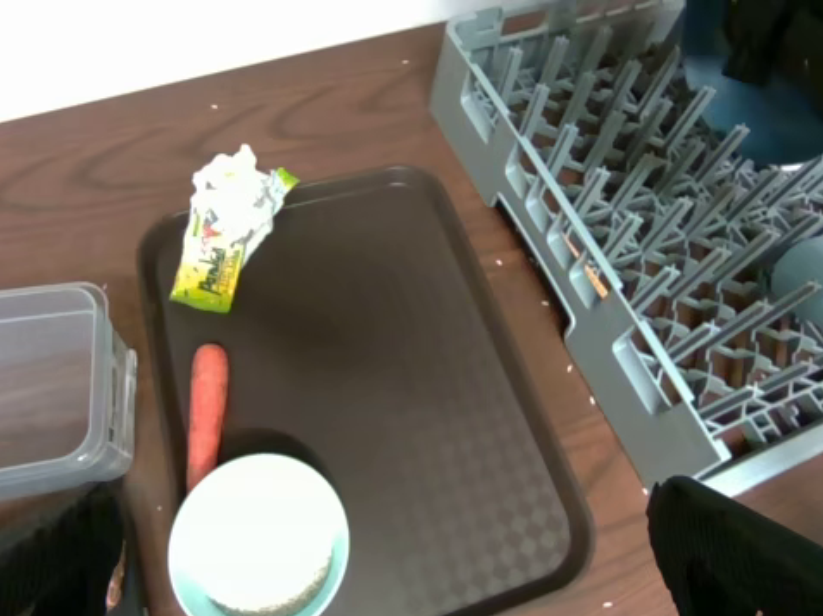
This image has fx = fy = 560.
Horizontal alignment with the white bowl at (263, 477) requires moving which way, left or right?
Left
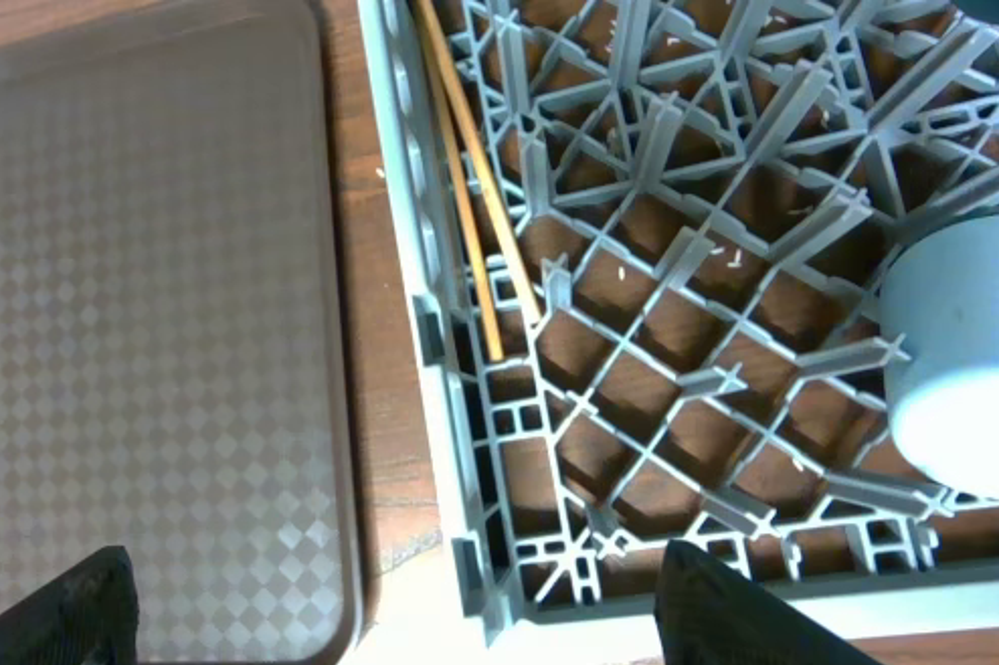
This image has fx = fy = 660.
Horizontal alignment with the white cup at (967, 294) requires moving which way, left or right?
Right
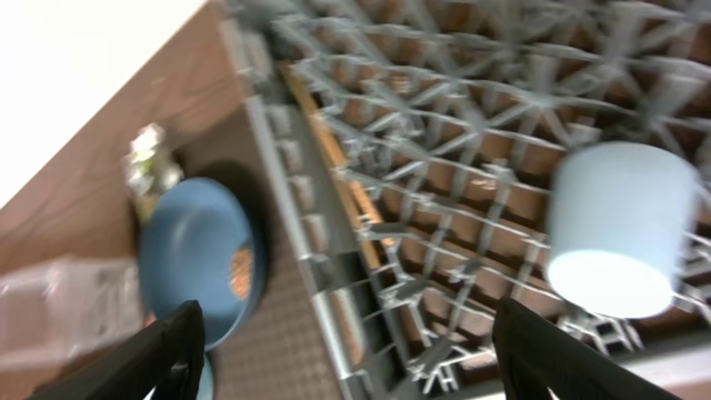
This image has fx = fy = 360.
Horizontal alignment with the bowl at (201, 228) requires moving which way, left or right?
Left
